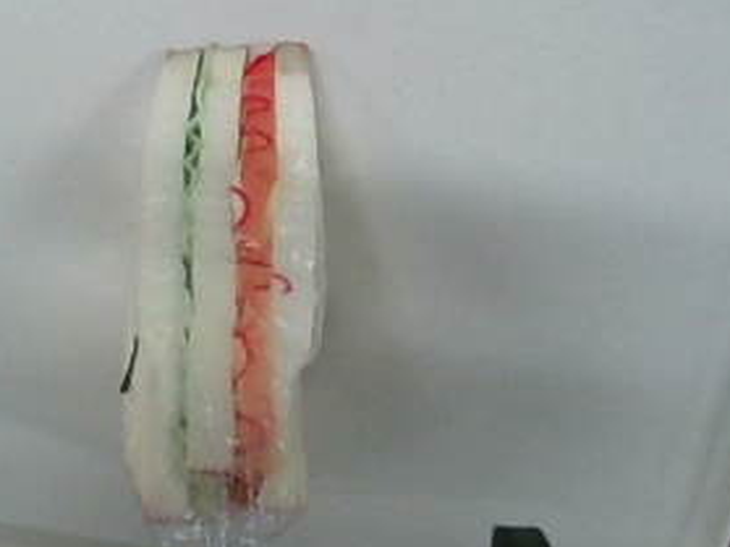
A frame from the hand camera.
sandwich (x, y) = (223, 304)
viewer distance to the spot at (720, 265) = 36 centimeters.
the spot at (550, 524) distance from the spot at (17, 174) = 23 centimeters.
